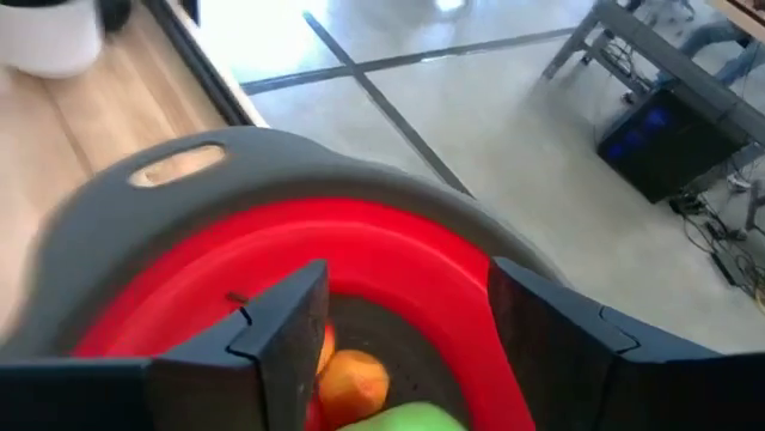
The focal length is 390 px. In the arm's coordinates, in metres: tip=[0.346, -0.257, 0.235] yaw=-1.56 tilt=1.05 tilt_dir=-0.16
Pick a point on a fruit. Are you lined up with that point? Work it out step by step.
Fruit: pixel (354, 381)
Where the gripper would land, going straight down: (352, 367)
Gap right in the picture ≈ 0.002 m
Gap up in the picture ≈ -0.006 m
Picture right, in the arm's axes = (cos(yaw), sin(yaw)) = (cos(-1.56), sin(-1.56)) = (0.011, -1.000)
Picture up, in the arm's axes = (-sin(yaw), cos(yaw)) = (1.000, 0.011)
Move = gap right * picture right + gap up * picture up = 0.002 * (0.011, -1.000) + (-0.006) * (1.000, 0.011) = (-0.006, -0.002) m
Goal = tip + move = (0.346, -0.257) + (-0.006, -0.002) = (0.340, -0.259) m
Length of the move = sqrt((-0.006)^2 + (-0.002)^2) = 0.006 m
Lined up (within 0.02 m)? 0.006 < 0.02, so yes
